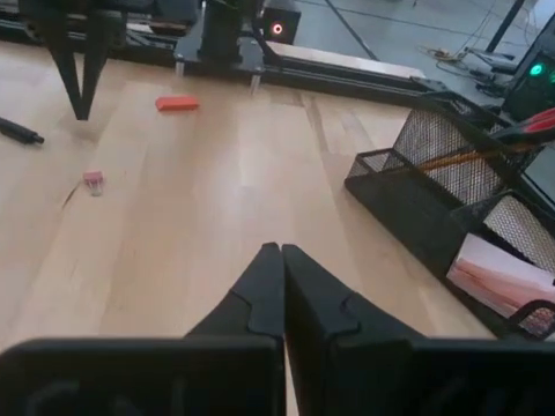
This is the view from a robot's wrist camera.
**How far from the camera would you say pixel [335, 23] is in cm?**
390.1cm

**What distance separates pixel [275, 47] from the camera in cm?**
67.3cm

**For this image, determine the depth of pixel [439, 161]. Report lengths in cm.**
38.0cm

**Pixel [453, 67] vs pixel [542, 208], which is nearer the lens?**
Pixel [542, 208]

